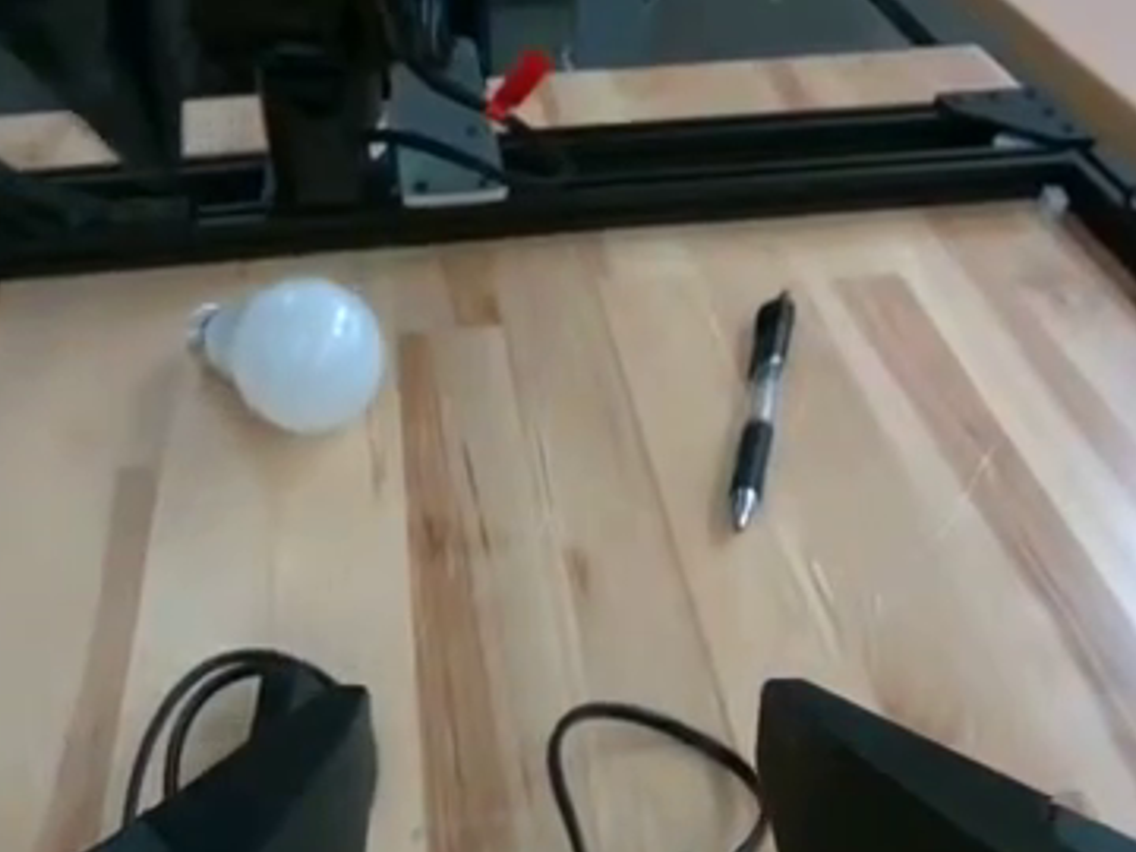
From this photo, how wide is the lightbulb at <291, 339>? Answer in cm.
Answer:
5.9 cm
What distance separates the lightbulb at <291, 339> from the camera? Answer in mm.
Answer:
376 mm
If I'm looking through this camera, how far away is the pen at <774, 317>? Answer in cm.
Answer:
43.4 cm
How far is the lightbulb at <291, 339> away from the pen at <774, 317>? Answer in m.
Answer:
0.202 m
